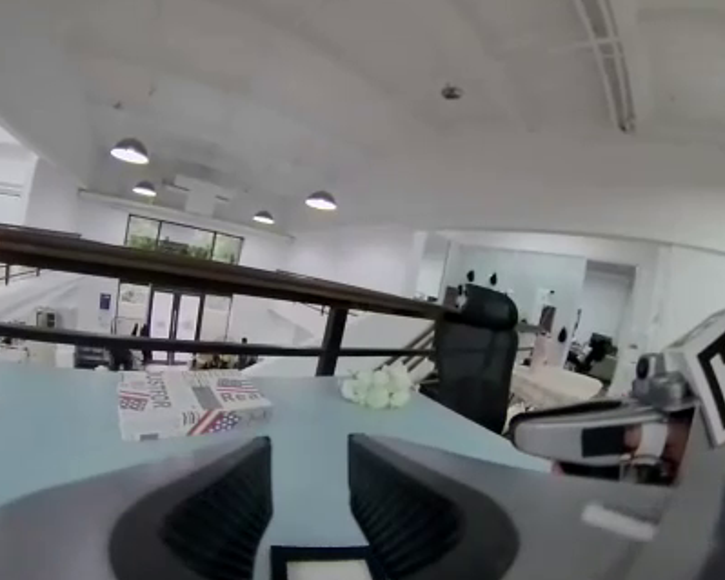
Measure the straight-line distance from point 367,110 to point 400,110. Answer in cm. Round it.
47 cm
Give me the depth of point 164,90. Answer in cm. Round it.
290 cm
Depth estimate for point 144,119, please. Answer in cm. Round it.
340 cm
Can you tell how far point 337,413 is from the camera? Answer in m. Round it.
0.54 m
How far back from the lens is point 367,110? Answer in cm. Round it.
366 cm
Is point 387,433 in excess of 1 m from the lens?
nope
